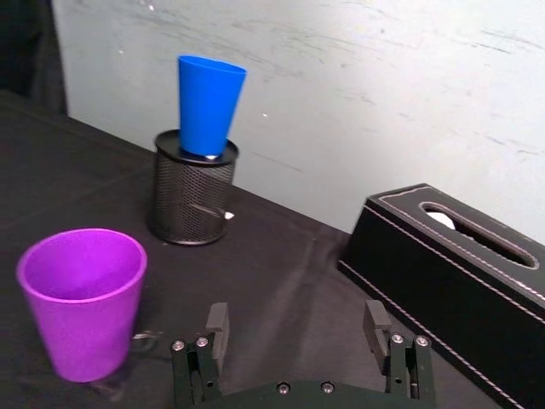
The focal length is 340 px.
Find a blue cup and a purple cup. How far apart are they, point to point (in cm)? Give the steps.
Blue cup: pixel (210, 83), depth: about 28.3 cm
Purple cup: pixel (80, 277), depth: about 21.9 cm
Offset in the image plane: about 16.8 cm
Depth offset = 28.3 - 21.9 = 6.4 cm
Total distance = sqrt(offset in the image plane^2 + depth offset^2) = sqrt(16.8^2 + 6.4^2) = 18.0 cm
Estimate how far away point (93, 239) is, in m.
0.21
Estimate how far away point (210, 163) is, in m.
0.31
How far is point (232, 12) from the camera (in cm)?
66.7
